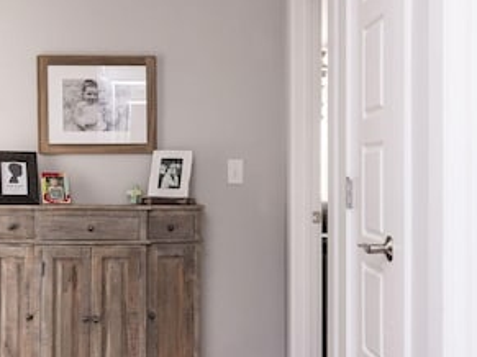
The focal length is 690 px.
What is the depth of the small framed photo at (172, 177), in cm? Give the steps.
Endpoints: (169, 150), (169, 198)
Physical size ≈ 25.0 cm
Size in the image = 198 - 150 = 48 px
Distance from the camera = focal length · physical size / size in the image = 690 · 25.0 / 48 = 359.4 cm
